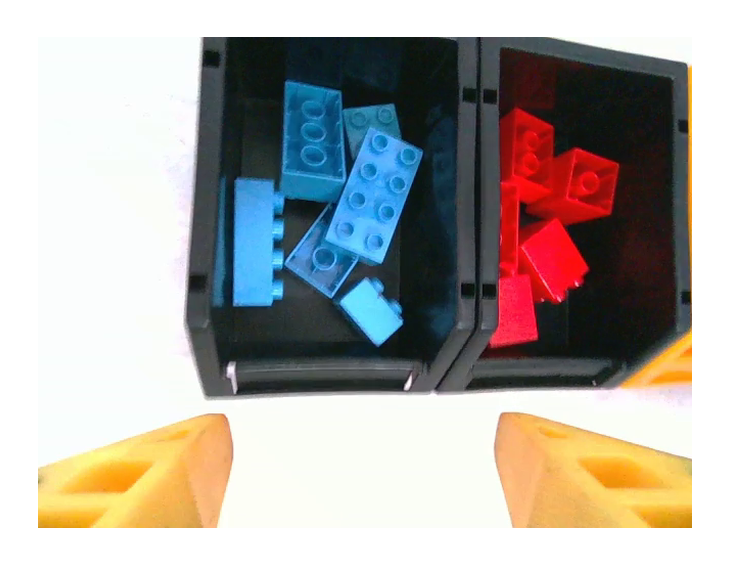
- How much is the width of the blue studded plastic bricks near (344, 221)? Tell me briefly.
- Around 32 mm across.
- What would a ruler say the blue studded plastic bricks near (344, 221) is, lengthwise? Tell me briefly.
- close to 65 mm
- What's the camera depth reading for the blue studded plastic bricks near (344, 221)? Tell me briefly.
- It's about 197 mm away.
